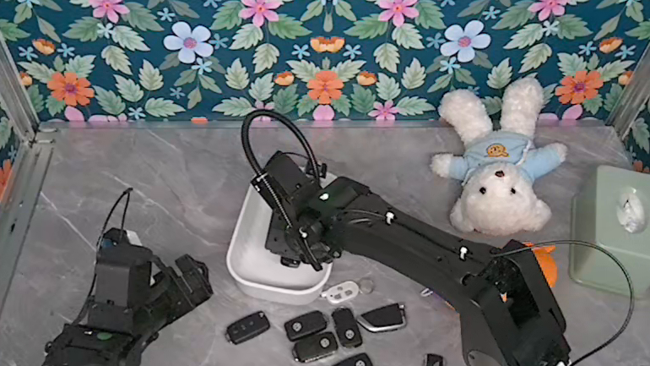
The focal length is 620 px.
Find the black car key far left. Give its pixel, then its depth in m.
(239, 330), 0.941 m
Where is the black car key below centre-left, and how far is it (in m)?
(319, 345), 0.920 m
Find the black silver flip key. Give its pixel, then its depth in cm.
(379, 319), 95.8 cm
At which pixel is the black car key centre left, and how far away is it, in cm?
(312, 322), 95.1 cm
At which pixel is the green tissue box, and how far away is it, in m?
(620, 232), 0.961 m
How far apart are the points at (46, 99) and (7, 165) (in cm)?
15.0
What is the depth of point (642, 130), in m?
1.196
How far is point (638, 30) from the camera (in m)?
1.101
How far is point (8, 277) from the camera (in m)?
1.029
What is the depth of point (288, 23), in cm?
108.6
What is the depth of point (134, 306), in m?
0.709
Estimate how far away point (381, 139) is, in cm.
122.9
